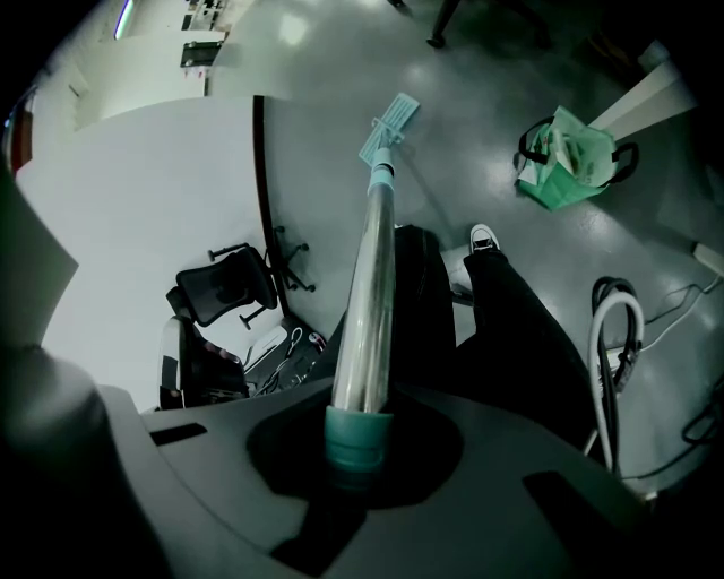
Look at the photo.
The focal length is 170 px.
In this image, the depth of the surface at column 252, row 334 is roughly 1.89 m.
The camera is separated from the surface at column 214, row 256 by 1.01 m.
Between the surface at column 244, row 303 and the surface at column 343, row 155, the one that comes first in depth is the surface at column 343, row 155.
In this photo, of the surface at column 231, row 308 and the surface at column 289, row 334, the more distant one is the surface at column 289, row 334.
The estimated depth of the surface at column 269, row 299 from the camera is 1.25 m.
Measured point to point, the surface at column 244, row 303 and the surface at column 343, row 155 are 1.53 m apart.
